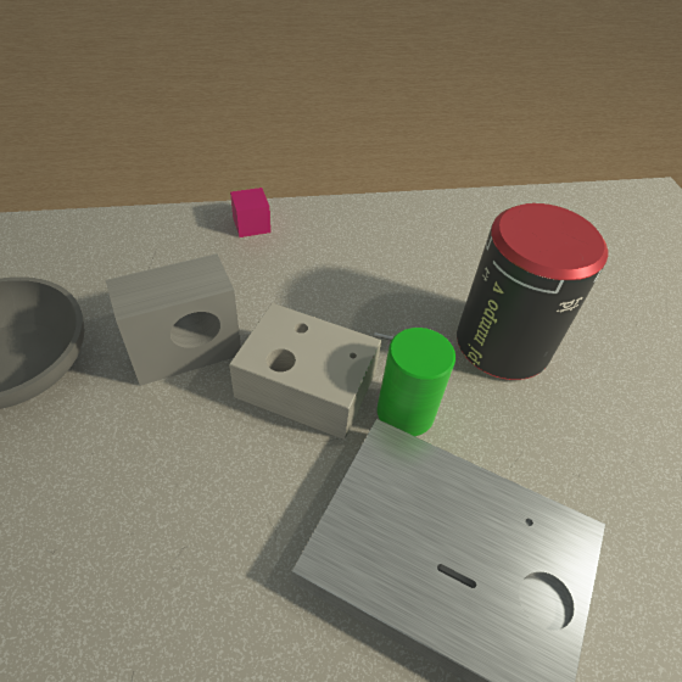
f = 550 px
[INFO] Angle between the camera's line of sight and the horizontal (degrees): 50 degrees
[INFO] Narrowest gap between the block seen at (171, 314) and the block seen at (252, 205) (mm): 100 millimetres
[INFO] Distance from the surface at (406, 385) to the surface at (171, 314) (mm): 155 millimetres
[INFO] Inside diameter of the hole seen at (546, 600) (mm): 29 millimetres
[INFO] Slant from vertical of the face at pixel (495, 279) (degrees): 0 degrees
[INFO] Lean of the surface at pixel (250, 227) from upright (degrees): 0 degrees
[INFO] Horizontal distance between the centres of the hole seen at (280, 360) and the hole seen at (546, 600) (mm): 205 millimetres
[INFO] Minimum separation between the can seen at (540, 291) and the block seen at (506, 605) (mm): 86 millimetres
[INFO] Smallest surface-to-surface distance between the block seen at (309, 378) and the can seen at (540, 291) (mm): 69 millimetres
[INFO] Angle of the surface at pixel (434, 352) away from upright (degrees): 90 degrees
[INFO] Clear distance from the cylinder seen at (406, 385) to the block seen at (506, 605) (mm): 7 millimetres
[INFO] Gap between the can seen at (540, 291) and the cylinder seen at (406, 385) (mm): 47 millimetres
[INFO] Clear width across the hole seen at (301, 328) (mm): 10 millimetres
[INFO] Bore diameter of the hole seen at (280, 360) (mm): 19 millimetres
